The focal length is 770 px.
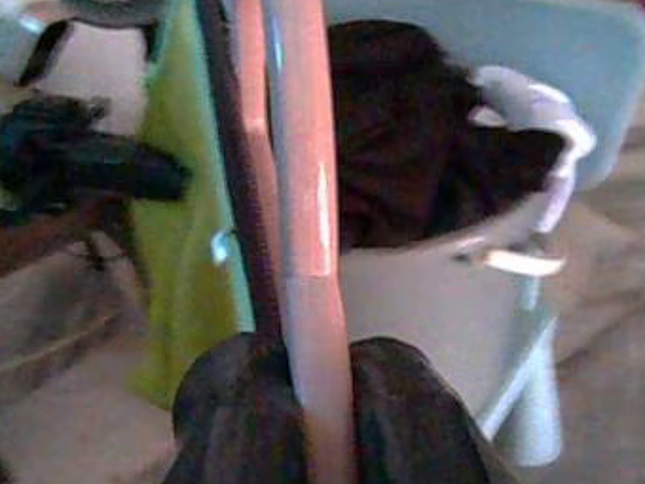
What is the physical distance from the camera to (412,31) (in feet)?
2.563

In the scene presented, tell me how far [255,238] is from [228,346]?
0.078 ft

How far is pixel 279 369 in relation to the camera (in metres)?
0.080

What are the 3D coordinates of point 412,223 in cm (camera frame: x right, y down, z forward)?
(6.8, -1.4, 60.7)

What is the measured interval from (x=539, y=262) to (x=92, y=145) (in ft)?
1.381

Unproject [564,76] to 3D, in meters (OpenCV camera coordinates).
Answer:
(0.231, -0.158, 0.778)

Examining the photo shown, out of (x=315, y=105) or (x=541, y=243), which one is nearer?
(x=315, y=105)

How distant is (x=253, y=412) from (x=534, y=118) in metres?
0.670

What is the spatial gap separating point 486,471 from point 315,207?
3.1cm

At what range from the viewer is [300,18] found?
0.084 meters

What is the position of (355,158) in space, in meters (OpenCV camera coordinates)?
(0.025, -0.067, 0.635)

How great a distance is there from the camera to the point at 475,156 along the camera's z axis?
631 mm

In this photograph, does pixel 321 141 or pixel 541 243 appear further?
pixel 541 243

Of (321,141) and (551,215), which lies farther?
(551,215)

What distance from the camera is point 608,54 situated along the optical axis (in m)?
0.754

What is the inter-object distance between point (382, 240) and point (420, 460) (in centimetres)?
53.7

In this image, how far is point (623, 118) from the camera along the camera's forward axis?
0.772 metres

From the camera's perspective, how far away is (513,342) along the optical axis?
0.871 meters

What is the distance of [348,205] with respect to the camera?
1.998 feet

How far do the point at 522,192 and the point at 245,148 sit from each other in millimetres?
529

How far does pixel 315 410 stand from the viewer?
0.074 meters
